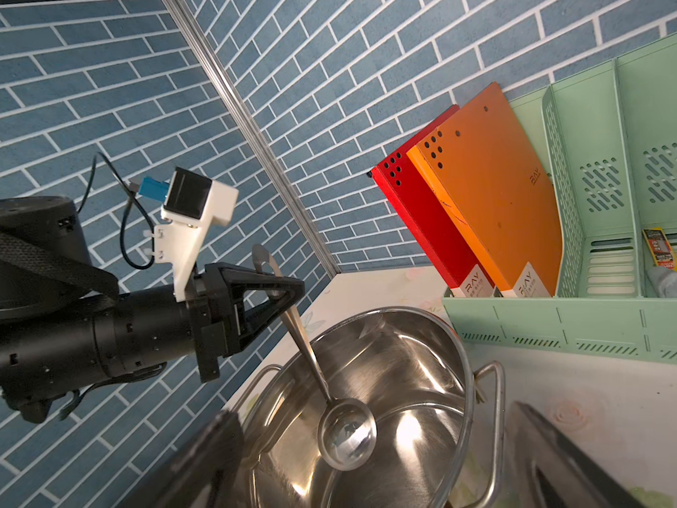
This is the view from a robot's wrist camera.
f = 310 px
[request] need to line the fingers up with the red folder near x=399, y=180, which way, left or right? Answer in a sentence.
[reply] In this image, the red folder near x=399, y=180 sits on the gripper's right.
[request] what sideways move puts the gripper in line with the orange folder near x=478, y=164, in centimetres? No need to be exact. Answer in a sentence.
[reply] With respect to the gripper tips, the lateral displacement of the orange folder near x=478, y=164 is 15 centimeters right.
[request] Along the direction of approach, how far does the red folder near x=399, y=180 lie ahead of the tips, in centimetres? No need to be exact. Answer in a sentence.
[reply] Along the gripper's pointing direction, the red folder near x=399, y=180 lies ahead of the fingertips by 35 centimeters.
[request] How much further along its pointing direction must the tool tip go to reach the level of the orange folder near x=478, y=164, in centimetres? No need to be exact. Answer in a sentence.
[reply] Looking down the gripper's axis, the fingertips are behind the orange folder near x=478, y=164 by 34 centimeters.
